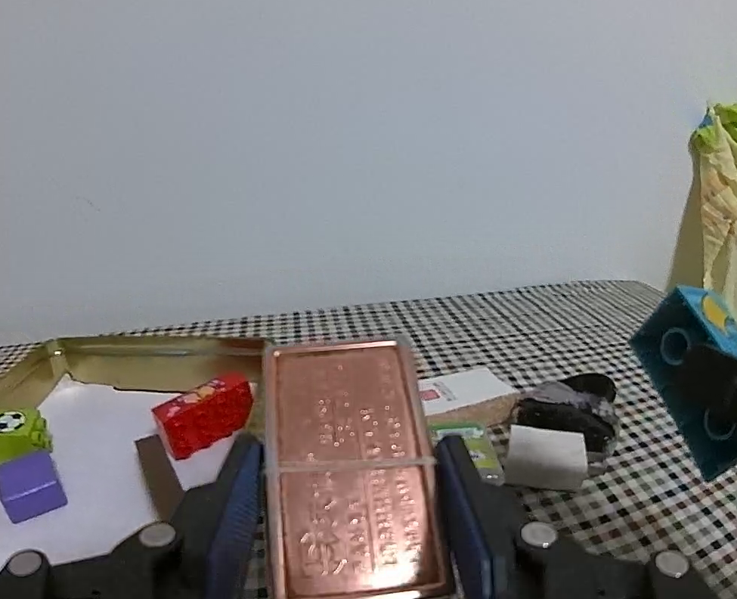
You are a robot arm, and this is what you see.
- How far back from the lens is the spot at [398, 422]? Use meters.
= 0.117
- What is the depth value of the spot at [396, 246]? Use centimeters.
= 51.0
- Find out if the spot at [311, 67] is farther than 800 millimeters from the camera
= no
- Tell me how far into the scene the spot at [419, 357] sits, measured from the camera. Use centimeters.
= 37.6
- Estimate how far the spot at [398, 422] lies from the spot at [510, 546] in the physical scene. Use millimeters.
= 49
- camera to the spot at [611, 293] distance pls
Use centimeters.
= 52.9
